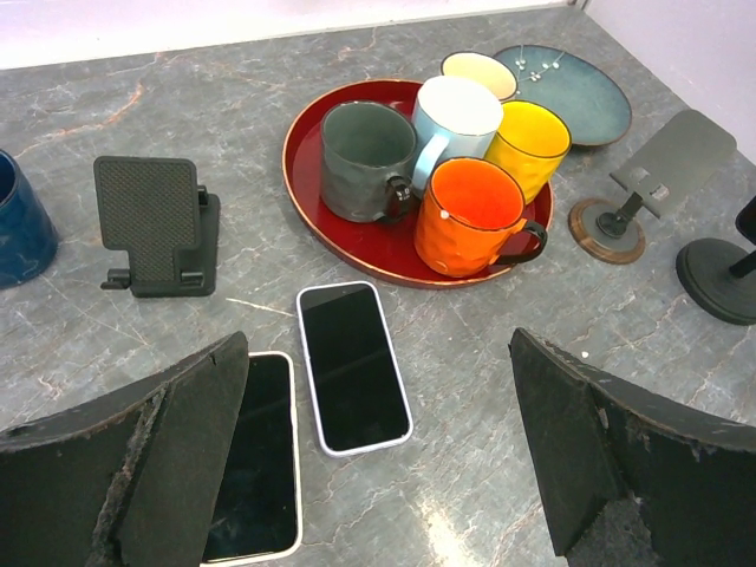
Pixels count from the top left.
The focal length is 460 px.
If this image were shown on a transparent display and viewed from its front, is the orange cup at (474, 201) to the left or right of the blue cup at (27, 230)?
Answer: right
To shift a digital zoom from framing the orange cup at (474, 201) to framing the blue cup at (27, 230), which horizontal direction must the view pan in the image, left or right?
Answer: left
